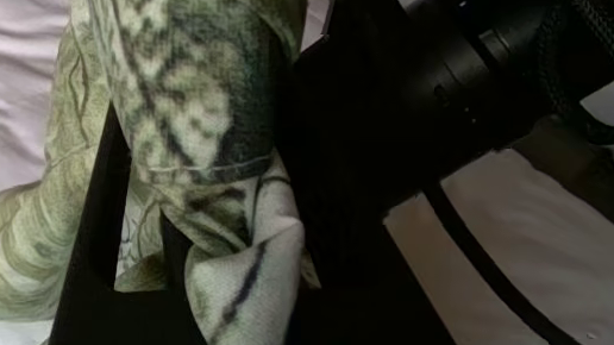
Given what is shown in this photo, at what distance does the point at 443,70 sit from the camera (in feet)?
0.857

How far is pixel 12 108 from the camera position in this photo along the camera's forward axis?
0.575m

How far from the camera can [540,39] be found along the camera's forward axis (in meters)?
0.255

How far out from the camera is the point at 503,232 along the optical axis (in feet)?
2.167
